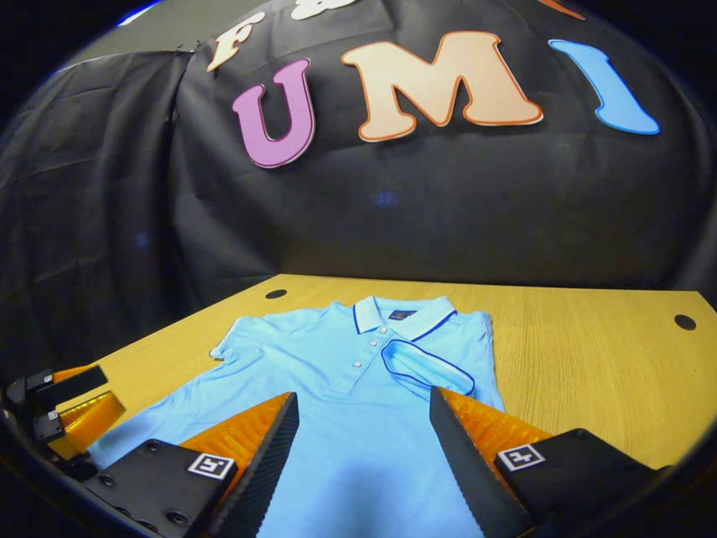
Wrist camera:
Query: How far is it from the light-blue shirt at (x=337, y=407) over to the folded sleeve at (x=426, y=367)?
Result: Somewhere around 0.109 metres.
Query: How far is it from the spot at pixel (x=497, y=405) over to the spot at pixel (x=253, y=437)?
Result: Somewhere around 0.214 metres.
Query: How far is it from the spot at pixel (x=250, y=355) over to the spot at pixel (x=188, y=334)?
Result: Somewhere around 0.212 metres.
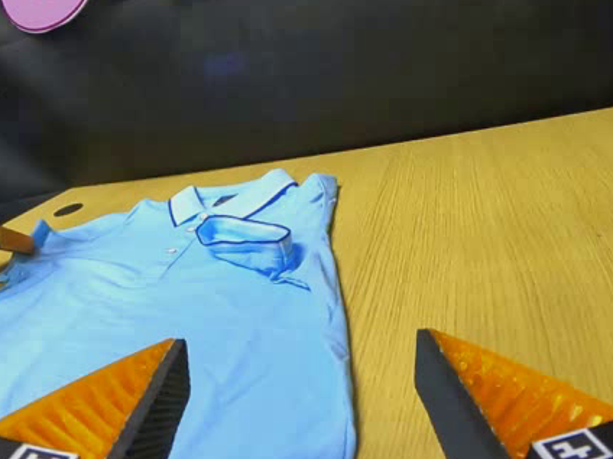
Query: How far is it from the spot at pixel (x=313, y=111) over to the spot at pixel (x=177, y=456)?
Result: Somewhere around 0.565 metres.
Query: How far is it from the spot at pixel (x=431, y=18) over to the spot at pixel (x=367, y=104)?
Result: Somewhere around 0.168 metres.
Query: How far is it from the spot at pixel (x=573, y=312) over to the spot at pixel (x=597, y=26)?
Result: Somewhere around 0.500 metres.
